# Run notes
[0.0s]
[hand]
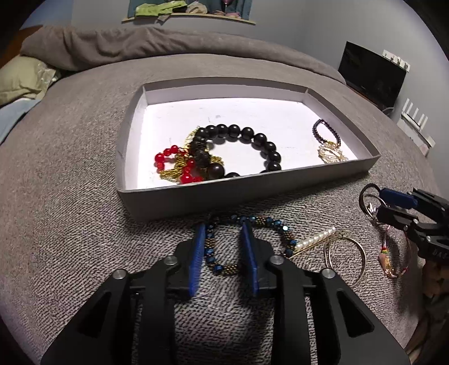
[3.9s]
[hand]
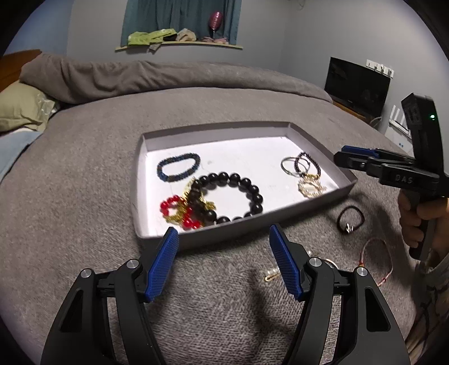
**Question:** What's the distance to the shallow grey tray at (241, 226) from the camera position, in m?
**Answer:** 0.146 meters

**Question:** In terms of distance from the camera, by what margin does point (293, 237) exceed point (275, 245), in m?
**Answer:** 0.066 meters

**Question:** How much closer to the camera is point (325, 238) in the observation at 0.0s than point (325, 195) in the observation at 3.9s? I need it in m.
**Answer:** 0.061 meters

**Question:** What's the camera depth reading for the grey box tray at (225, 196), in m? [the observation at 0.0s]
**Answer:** 0.112 meters

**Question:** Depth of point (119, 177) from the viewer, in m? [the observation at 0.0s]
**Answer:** 0.093 meters

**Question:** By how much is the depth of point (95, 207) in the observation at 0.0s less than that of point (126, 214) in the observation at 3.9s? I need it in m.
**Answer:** 0.063 meters

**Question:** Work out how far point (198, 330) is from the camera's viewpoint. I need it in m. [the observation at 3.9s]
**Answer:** 0.094 meters

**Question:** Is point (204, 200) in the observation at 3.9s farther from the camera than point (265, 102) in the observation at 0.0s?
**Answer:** no

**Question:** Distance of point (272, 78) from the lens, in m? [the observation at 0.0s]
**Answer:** 0.402 meters

